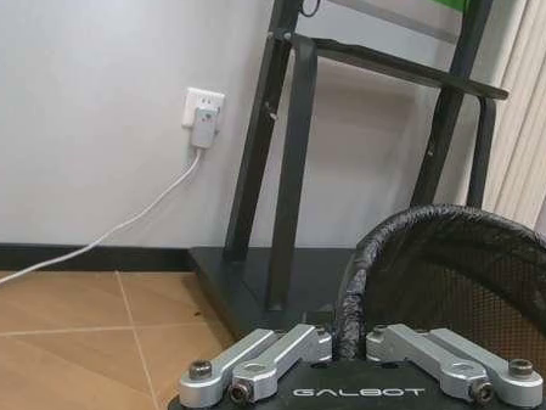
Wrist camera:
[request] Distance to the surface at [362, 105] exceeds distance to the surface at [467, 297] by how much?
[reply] roughly 95.5 centimetres
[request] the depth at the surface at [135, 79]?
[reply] roughly 100.1 centimetres
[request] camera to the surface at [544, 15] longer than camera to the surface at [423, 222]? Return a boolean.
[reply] true
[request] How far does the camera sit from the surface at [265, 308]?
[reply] roughly 89.9 centimetres
